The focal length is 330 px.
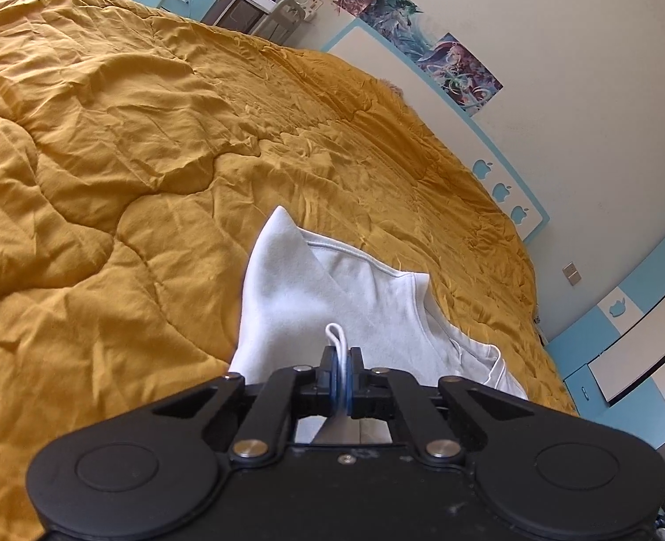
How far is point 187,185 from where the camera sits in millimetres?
212

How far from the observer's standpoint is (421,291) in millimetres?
351

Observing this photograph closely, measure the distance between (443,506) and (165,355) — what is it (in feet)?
0.414

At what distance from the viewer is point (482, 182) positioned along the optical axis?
5.307 ft

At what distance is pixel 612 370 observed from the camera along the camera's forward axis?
52.77 inches

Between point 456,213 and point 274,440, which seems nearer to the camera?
point 274,440

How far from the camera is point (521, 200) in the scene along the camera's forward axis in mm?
1622

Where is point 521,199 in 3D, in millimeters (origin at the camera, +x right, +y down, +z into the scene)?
(1065, -409, 1620)

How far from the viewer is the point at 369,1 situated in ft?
4.280

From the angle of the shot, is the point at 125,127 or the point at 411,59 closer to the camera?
the point at 125,127

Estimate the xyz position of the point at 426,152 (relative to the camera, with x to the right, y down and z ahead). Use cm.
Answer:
(39.1, -50.0, 128.2)

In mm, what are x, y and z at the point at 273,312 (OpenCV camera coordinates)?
(-35, 24, 191)

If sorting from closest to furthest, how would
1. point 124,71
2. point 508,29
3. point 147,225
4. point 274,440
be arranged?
point 274,440
point 147,225
point 124,71
point 508,29

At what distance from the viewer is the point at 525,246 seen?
1732mm

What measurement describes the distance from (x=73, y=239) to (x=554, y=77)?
6.807ft

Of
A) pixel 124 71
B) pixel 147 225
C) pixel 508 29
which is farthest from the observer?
pixel 508 29

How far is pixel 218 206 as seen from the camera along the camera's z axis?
225 millimetres

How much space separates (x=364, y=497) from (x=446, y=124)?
1.781 meters

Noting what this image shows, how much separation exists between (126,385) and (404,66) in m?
1.774

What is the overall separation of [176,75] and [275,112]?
244mm

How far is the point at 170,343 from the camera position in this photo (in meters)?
0.134

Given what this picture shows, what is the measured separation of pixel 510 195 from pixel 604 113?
2.839 ft

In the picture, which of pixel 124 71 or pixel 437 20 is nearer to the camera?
pixel 124 71
